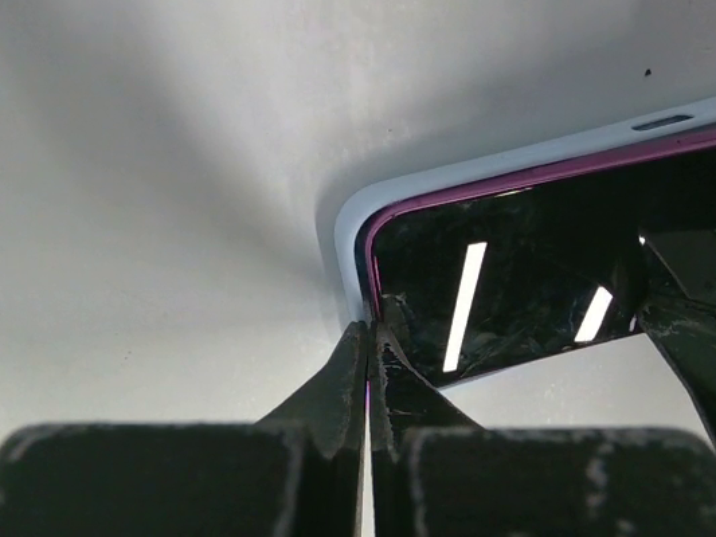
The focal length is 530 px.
[INFO] the spot at pixel (332, 265) depth (mm): 142
[INFO] viewer distance to the spot at pixel (220, 125) (mm): 117
[INFO] camera-to-spot at pixel (421, 317) distance (mm): 148
[INFO] the spot at pixel (225, 196) z distance from camera (mm): 125
[INFO] the spot at pixel (410, 341) distance to camera (mm): 152
[INFO] measured distance the spot at pixel (10, 238) to the spot at pixel (410, 341) (mm): 103
[INFO] 3D dist the spot at pixel (324, 122) to the spot at pixel (220, 125) (mm): 24
[INFO] the spot at pixel (324, 122) z-depth (mm): 123
